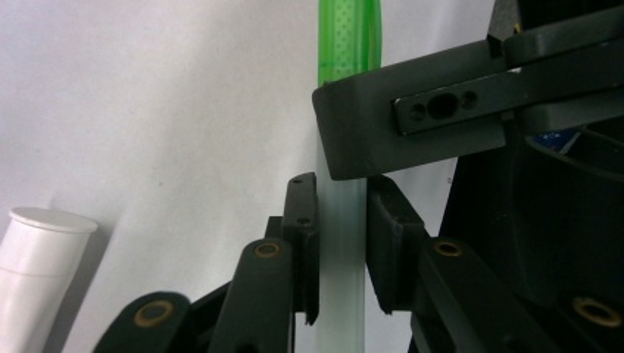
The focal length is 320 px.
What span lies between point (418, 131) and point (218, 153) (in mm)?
104

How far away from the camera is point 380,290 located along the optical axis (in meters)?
0.081

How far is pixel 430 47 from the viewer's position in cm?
18.3

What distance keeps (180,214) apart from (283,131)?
61 millimetres

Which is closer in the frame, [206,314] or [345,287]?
[206,314]

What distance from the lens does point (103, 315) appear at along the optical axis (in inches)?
5.20

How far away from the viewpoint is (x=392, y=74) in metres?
0.063

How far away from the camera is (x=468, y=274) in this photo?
0.201ft

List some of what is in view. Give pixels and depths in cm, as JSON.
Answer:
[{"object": "white cylinder", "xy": [37, 271], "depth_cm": 10.9}]

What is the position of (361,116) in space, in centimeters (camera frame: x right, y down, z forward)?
(1.1, -1.3, 6.9)

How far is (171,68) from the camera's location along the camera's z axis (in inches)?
5.74

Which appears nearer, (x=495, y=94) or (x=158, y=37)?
(x=495, y=94)

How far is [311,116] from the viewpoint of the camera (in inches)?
6.36

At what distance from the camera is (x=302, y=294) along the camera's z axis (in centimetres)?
7.6

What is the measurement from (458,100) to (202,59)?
0.406ft

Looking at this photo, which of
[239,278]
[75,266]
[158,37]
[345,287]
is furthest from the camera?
[158,37]

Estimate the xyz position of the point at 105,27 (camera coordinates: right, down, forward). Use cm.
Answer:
(-9.1, -6.6, 14.0)

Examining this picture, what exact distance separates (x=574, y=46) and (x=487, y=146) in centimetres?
2.3
